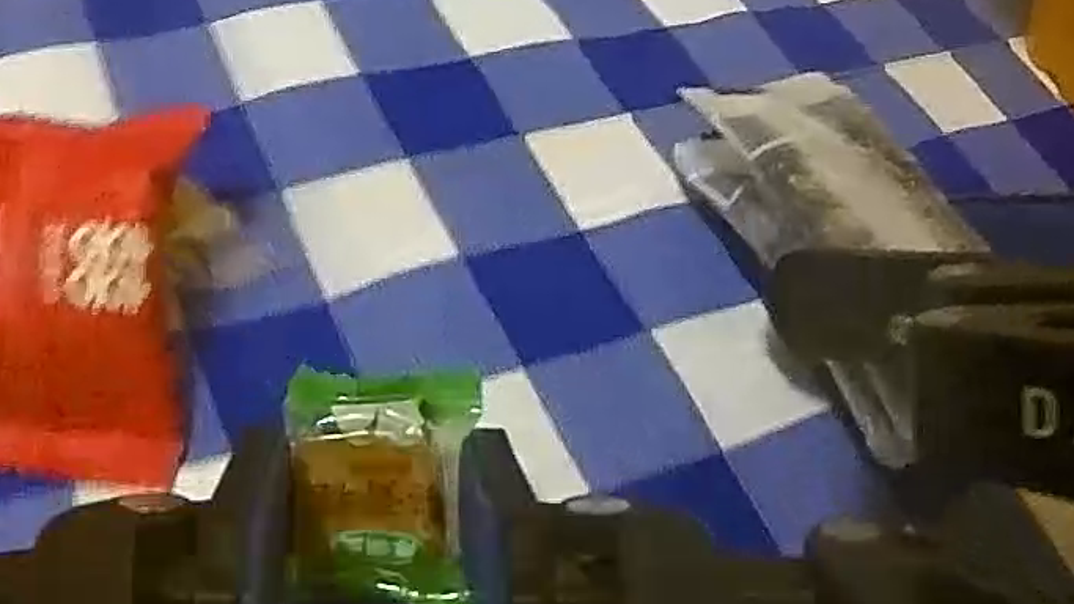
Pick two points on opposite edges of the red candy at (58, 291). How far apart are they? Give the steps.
Actual span ≈ 6.1 cm
Opposite edges: (37, 471), (78, 126)
Apparent span = sqrt((78 - 37)^2 + (471 - 126)^2) = 347 px
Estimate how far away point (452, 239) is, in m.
0.235
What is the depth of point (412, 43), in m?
0.278
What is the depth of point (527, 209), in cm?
24.3
